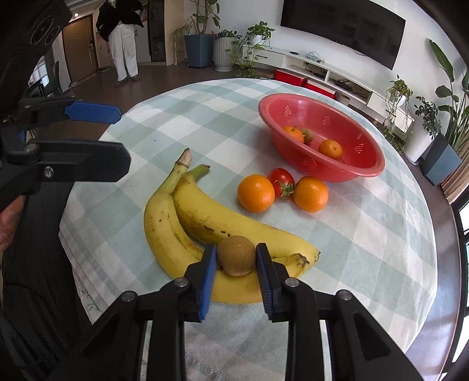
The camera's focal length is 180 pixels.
<question>If the camera's axes are x right, y down, z forward, what are the coordinates of the kiwi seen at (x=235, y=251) relative to the camera, in mm?</question>
<answer>(0, 31, 112)</answer>
